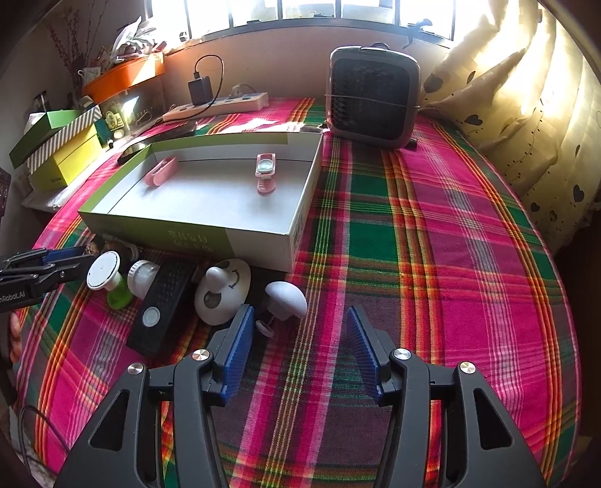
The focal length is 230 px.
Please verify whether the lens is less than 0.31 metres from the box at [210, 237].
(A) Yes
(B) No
(A)
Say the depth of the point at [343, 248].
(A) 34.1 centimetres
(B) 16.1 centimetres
(B)
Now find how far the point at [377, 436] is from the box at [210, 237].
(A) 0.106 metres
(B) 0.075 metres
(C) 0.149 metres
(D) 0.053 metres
(C)
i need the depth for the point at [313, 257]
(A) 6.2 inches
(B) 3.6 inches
(A)
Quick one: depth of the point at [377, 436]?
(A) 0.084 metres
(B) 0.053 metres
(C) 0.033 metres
(A)
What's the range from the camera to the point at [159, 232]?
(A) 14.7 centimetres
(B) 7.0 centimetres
(A)
